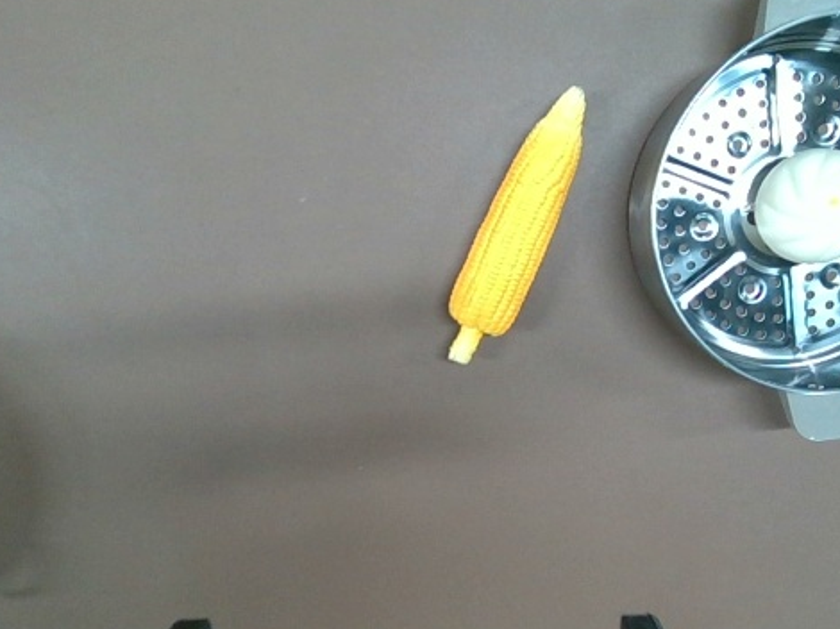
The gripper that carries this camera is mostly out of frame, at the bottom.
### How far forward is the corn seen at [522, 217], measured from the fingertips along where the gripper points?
about 330 mm

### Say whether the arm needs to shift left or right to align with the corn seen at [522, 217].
right

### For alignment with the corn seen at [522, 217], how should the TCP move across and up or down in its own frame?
right: 54 mm, then up: 132 mm

